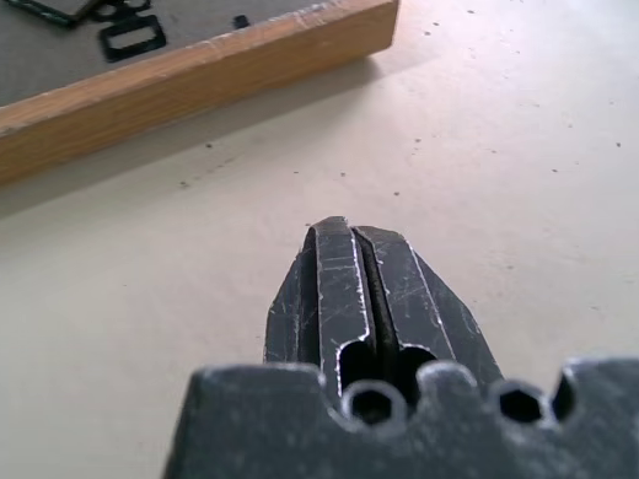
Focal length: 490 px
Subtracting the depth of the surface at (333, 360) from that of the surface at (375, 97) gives 11 cm.
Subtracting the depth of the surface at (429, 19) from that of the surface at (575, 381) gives -13 cm.
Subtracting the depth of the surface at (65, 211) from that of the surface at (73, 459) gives -3 cm.
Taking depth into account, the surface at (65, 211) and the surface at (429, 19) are 15 cm apart.
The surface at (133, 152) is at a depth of 15 cm.
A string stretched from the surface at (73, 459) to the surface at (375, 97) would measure 14 cm.
